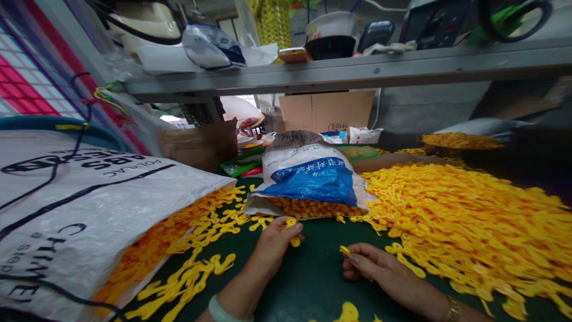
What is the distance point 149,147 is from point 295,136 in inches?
20.51

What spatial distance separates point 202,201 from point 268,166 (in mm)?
267

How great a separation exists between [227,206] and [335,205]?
36.0 centimetres

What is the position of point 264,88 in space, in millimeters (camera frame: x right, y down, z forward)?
(-89, -405, 619)

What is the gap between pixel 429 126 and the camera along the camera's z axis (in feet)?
5.88

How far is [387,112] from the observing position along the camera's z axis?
6.418ft

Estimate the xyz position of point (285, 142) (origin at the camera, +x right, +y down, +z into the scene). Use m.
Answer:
(0.000, -0.101, 0.605)

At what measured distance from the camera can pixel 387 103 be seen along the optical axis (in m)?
1.88

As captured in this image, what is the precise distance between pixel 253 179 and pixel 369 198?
1.583 ft

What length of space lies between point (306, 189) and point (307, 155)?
0.17 metres

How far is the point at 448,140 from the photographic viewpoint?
0.68 m

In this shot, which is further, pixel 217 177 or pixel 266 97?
pixel 266 97

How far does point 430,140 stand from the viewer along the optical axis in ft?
2.49

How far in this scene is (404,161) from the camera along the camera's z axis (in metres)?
0.59

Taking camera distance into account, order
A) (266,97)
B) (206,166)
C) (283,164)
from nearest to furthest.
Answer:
(283,164) < (206,166) < (266,97)

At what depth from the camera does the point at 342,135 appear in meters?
1.77

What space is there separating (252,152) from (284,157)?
351 mm

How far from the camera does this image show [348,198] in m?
0.36

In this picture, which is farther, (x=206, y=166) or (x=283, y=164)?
(x=206, y=166)

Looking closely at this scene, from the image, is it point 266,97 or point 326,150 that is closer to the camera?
point 326,150

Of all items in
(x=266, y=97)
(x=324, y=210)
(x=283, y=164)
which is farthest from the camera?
(x=266, y=97)

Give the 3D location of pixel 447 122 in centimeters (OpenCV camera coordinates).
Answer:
(217.8, -68.8, 172.0)

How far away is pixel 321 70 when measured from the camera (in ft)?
0.97
